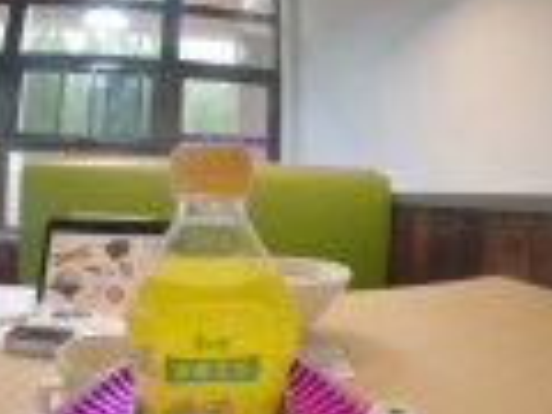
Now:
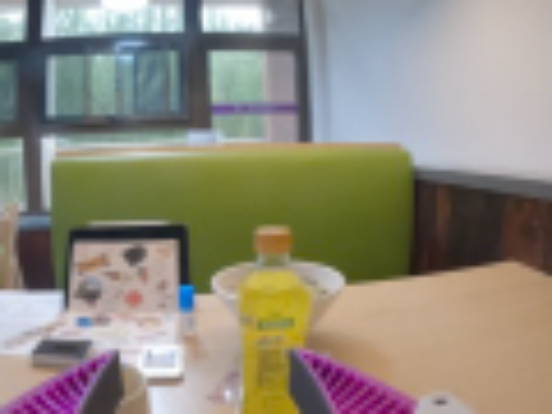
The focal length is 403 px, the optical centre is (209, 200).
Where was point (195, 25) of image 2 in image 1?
[172, 52]
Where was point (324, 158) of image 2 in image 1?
[300, 179]
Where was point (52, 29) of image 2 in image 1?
[30, 44]
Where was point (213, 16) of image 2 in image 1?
[190, 46]
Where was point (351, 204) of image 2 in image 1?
[328, 226]
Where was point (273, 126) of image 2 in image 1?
hidden
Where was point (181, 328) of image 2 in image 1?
hidden
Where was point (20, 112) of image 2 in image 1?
out of view
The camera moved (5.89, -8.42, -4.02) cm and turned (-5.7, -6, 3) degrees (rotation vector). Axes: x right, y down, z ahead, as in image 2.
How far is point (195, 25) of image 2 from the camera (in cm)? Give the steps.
Match in image 1: (172, 52)
Lens distortion: too large to triangulate
Depth ≈ 303.3 cm
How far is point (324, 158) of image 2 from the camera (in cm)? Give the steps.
Match in image 1: (300, 179)
Lens distortion: small
Without the rotation = (300, 179) rotated by (5.7, 6, -3) degrees = (345, 131)
Disparity in y = 131 - 158 = -27 px
Pixels from centre = 131 - 200 = -69 px
Depth = (focal length * move down - pixels from centre * move ahead) / disparity = (403 * (-8.42) - (-69) * (-4.02)) / (-27) = (-3393.26 - 277.38) / (-27) = -3670.64 / (-27) = 135.9 cm
